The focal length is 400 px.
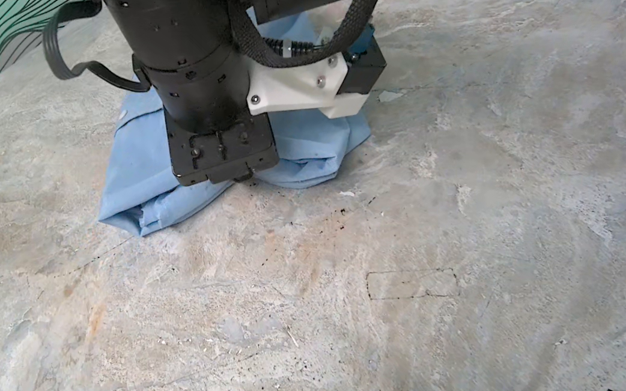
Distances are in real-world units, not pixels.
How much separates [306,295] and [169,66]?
0.539ft

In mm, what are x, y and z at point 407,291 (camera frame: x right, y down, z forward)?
(57, 58, 274)

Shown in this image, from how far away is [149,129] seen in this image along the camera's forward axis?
32.5 centimetres

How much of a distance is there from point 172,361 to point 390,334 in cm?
14.1

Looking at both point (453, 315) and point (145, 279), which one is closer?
point (453, 315)

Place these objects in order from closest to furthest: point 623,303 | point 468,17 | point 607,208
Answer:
point 623,303, point 607,208, point 468,17

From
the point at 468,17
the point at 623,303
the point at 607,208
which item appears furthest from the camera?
the point at 468,17

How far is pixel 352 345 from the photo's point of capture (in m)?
0.256

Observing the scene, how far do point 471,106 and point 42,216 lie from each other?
40.2cm

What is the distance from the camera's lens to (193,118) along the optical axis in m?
0.236

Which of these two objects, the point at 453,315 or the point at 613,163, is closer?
the point at 453,315

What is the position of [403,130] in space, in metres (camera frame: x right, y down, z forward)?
(0.072, -0.051, 0.362)

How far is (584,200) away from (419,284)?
121 mm

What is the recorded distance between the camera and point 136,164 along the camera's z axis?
31.5cm

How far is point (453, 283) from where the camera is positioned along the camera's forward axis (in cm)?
27.5

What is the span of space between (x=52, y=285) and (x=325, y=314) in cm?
22.7

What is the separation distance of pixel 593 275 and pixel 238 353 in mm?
216

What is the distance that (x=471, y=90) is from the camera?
1.248 feet

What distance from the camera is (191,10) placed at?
17.8 centimetres

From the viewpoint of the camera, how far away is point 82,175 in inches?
15.06

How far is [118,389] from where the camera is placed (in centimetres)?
25.0

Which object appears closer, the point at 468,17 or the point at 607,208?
the point at 607,208

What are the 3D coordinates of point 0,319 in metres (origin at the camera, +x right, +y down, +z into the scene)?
(-0.257, 0.096, 0.291)
